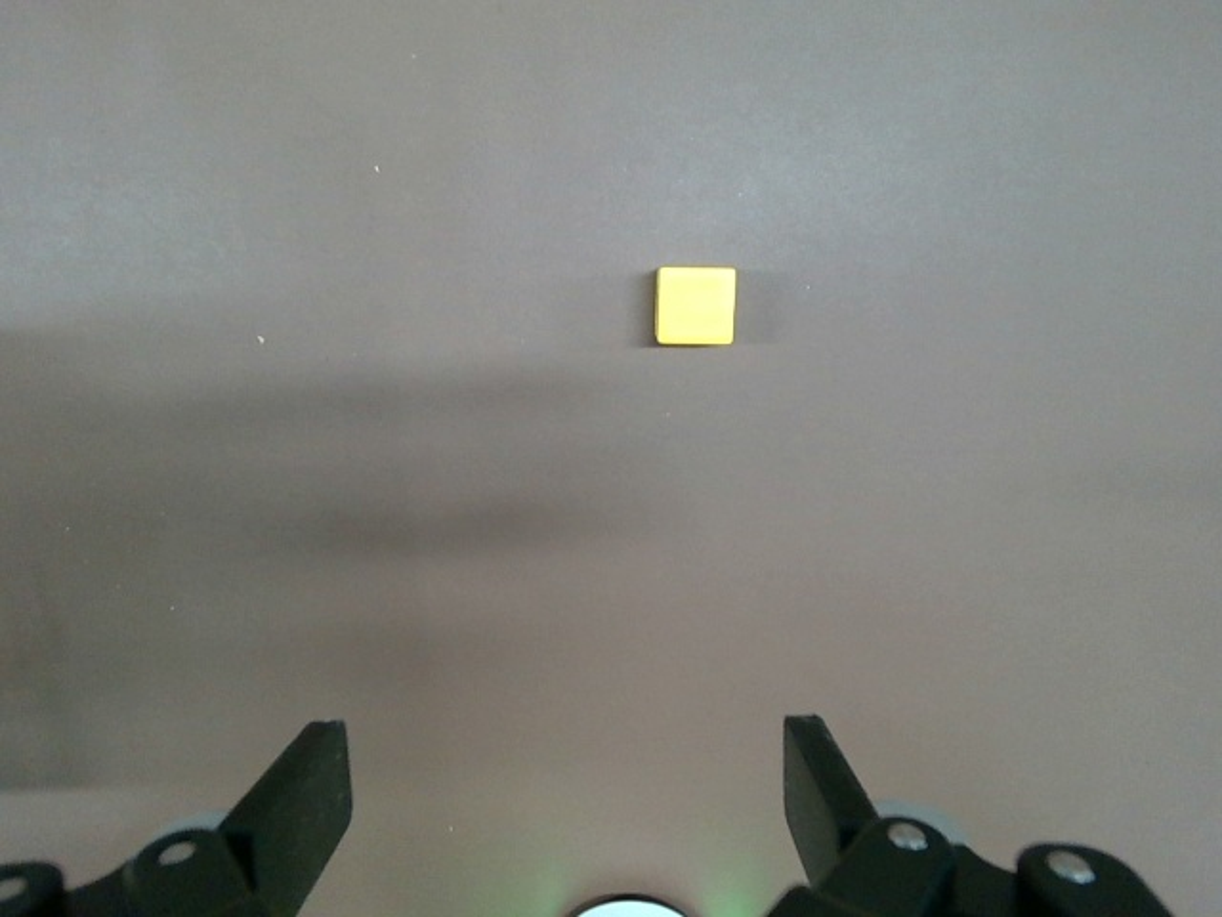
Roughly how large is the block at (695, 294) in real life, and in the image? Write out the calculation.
Real size: about 5.2 cm
Endpoints: (694, 344), (697, 267)
Size in pixels = sqrt((697 - 694)^2 + (344 - 267)^2) = 77 px
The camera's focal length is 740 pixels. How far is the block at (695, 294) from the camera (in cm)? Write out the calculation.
Depth = focal length * real size / size in pixels = 740 * 5.2 / 77 = 50.0 cm
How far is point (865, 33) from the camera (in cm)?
48.8
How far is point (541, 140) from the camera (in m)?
0.508
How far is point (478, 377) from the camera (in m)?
0.550
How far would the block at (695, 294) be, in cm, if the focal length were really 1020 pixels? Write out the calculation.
Depth = focal length * real size / size in pixels = 1020 * 5.2 / 77 = 68.9 cm
